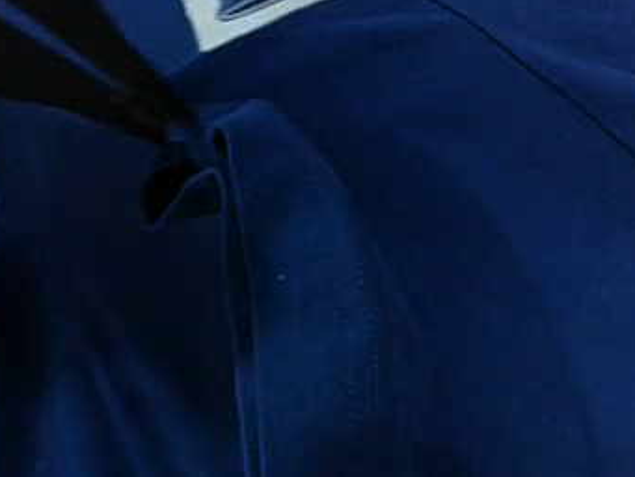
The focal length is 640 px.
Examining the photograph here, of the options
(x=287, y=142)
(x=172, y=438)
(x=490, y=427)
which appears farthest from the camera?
(x=172, y=438)

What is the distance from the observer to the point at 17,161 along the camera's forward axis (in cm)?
26.5

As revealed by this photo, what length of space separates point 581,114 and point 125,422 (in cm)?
19.9

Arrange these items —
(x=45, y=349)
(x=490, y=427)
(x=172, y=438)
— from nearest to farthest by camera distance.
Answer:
(x=490, y=427) < (x=172, y=438) < (x=45, y=349)

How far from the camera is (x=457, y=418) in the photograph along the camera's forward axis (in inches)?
7.65

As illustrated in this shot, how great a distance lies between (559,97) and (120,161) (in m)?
0.170

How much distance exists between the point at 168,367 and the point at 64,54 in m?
0.133

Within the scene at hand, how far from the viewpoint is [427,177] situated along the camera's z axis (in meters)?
0.214

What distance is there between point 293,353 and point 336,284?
0.016 metres

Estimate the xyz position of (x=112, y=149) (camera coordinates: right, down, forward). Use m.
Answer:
(-0.084, -0.037, 0.252)

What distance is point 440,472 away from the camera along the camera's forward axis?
191 millimetres

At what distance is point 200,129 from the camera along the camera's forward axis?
5.95 inches

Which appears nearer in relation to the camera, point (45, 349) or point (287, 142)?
point (287, 142)

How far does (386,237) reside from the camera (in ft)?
0.694

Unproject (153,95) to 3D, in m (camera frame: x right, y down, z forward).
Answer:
(-0.037, -0.033, 0.140)

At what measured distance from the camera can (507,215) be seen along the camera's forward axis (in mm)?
205

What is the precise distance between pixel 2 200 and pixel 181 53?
103 millimetres

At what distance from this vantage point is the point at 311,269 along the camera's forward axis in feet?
0.401

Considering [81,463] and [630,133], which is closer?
[630,133]

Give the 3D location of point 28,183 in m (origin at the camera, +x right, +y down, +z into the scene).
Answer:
(-0.127, -0.026, 0.260)

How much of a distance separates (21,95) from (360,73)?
13.6 cm

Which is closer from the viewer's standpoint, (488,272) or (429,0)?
(488,272)

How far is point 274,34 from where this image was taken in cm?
23.8
